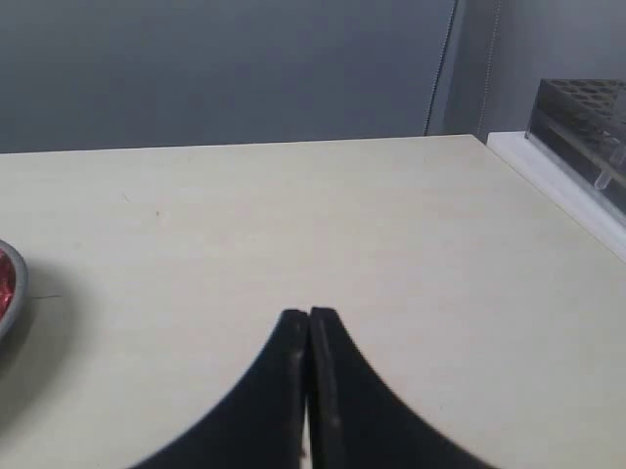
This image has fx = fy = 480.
From the camera's point of view, how much farther is pixel x=142, y=173 than the bowl at pixel x=15, y=294?
0.242m
Out of pixel x=502, y=247 and pixel x=145, y=142, which one is the farther away?
pixel x=145, y=142
Work out how far pixel x=78, y=302 is from the bowl at pixel x=15, y=294.
0.058m
Length of the straight line joining pixel x=221, y=406 and pixel x=502, y=247?
0.450m
What's the depth to pixel x=398, y=277?
0.433m
Which is the closer of the two, pixel x=221, y=406 or pixel x=78, y=302?
pixel x=221, y=406
the depth at pixel x=591, y=346?
0.371m
